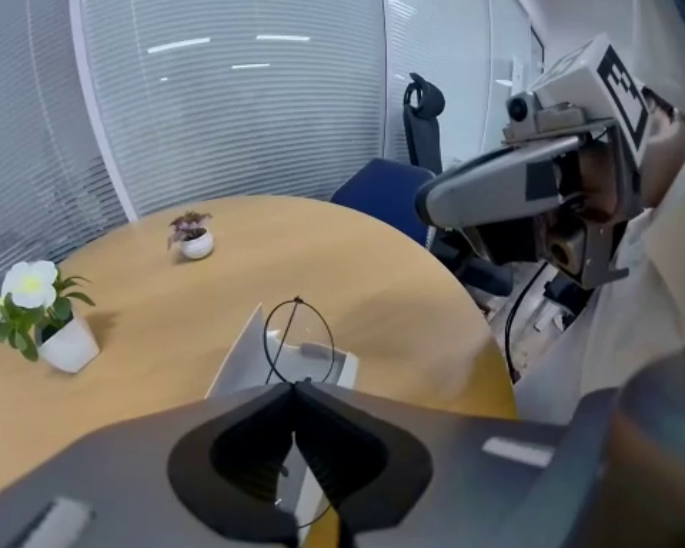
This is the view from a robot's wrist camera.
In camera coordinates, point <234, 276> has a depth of 0.31 meters.
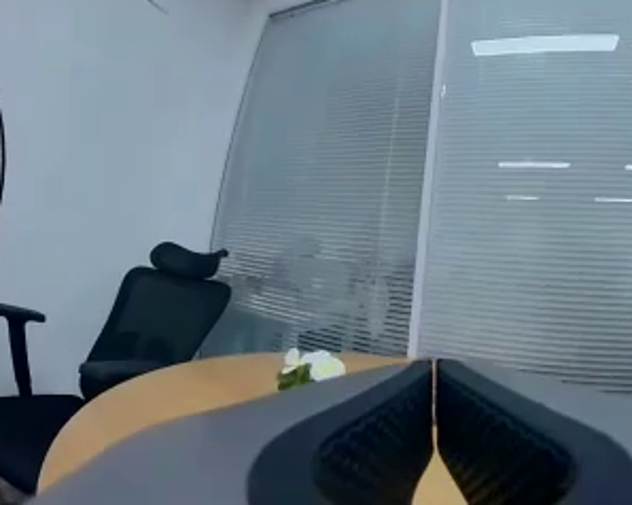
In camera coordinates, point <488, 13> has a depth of 0.94 meters.
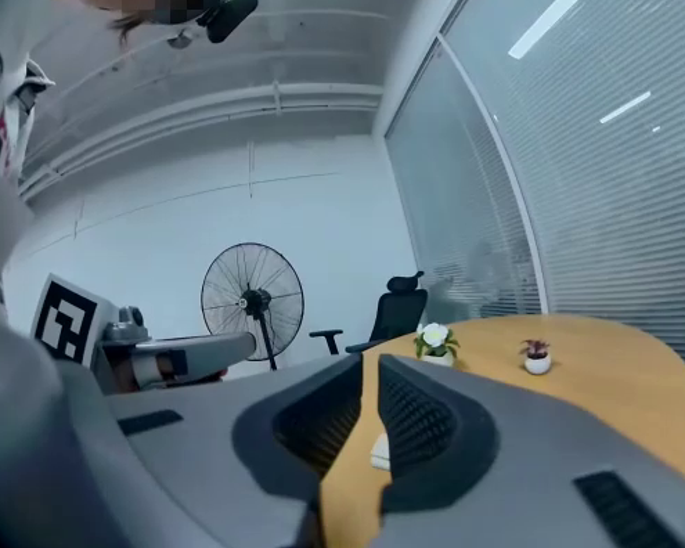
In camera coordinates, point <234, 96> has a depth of 1.35 meters.
